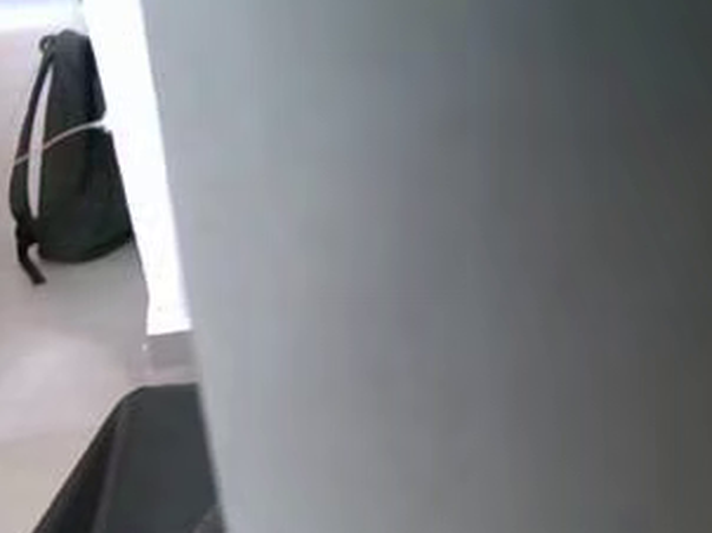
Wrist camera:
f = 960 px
I'd like to know the distance between the leg located at (656, 220) and the spot at pixel (637, 354).
=> 0.006 meters.
What is the distance between the camera and the leg located at (656, 220)?
=> 0.040 meters.
I want to know how far the spot at pixel (512, 53) is from the camera.
=> 0.040 meters.
What's the z-distance of the spot at pixel (321, 5) from the camera?
=> 0.044 meters.
Where along the depth axis is the spot at pixel (517, 27), counting from the camera?
=> 0.040 meters.
